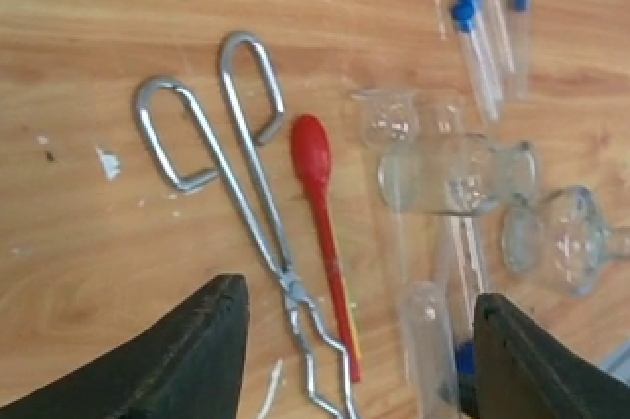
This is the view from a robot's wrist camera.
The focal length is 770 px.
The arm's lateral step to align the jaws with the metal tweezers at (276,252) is 4.2 cm to the left.
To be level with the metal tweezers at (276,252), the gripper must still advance 13.3 cm.
